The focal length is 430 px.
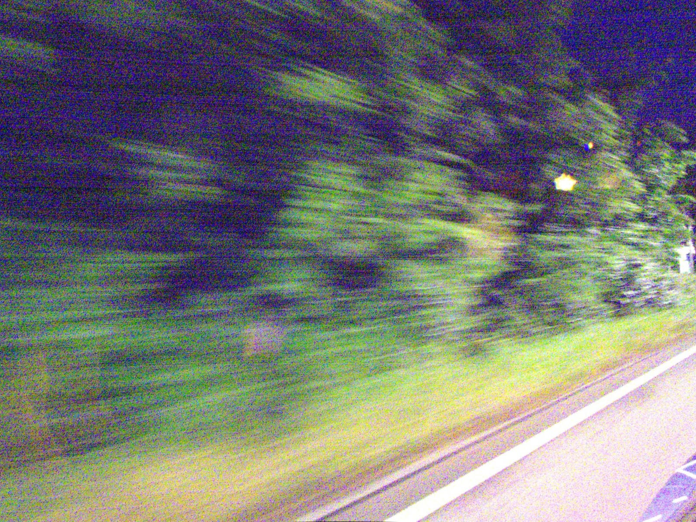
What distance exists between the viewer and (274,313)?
15.8 feet

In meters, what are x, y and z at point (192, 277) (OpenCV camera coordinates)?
(-1.88, 0.19, 5.20)

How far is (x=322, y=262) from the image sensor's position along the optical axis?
16.2ft

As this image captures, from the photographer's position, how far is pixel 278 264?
202 inches

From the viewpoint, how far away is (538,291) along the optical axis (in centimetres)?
710

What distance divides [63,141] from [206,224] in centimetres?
212

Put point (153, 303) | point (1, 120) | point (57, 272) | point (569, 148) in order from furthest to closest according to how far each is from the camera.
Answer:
1. point (569, 148)
2. point (1, 120)
3. point (153, 303)
4. point (57, 272)

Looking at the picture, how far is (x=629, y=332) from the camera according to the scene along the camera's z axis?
720cm

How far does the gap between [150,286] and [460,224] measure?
14.2 feet

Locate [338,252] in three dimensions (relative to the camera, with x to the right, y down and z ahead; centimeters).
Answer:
(-11, -9, 485)

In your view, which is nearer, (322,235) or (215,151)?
(322,235)

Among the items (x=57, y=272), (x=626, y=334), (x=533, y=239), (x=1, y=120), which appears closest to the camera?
(x=57, y=272)

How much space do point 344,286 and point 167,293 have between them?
2.26m

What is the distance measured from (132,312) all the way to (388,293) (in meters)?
3.05

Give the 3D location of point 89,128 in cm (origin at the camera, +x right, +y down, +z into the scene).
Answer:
(-297, -147, 493)

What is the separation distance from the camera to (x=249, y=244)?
5.25 meters

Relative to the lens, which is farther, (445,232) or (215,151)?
(445,232)

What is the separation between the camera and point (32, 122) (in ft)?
17.8

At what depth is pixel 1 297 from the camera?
3.13 metres

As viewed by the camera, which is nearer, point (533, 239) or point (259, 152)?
point (259, 152)

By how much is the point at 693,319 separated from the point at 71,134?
1105 centimetres

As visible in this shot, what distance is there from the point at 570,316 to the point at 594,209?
336 cm

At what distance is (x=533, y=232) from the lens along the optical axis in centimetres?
948
